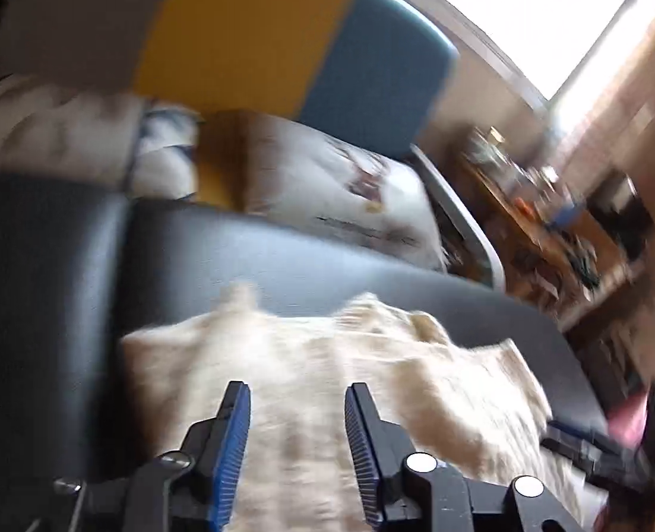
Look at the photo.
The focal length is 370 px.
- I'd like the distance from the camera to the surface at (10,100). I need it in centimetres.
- 35.9 cm
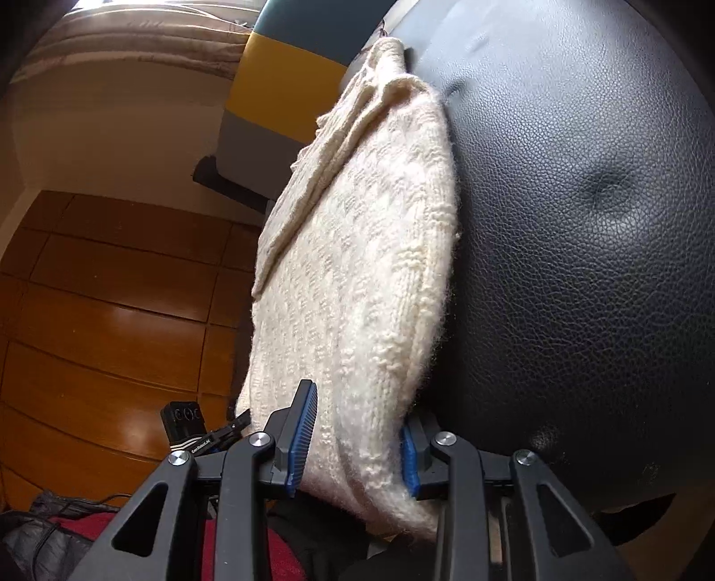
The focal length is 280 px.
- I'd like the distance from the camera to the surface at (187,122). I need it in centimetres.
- 98.6 cm
